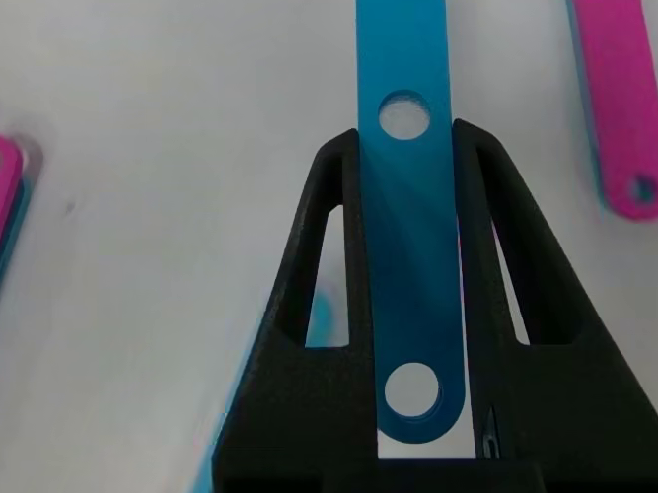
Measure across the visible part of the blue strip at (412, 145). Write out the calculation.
Real size ≈ 2.0 cm
Endpoints: (360, 148), (451, 143)
Size in pixels = √((451 − 360)² + (148 − 143)²) = 91 px
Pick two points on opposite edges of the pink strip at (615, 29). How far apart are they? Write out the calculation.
Real size ≈ 2.1 cm
Endpoints: (579, 37), (645, 24)
Size in pixels = √((645 − 579)² + (37 − 24)²) = 67 px
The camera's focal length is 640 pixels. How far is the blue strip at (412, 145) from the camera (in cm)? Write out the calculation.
Depth = focal length × real size ÷ size in pixels = 640 × 2.0 ÷ 91 = 14.1 cm
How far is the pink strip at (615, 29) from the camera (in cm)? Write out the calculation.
Depth = focal length × real size ÷ size in pixels = 640 × 2.1 ÷ 67 = 20.1 cm
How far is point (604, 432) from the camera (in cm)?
8.6
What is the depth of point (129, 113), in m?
0.212
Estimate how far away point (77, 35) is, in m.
0.221
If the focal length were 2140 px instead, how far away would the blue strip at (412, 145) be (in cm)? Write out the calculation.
Depth = focal length × real size ÷ size in pixels = 2140 × 2.0 ÷ 91 = 47.0 cm
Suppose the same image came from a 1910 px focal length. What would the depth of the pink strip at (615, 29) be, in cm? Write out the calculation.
Depth = focal length × real size ÷ size in pixels = 1910 × 2.1 ÷ 67 = 59.9 cm
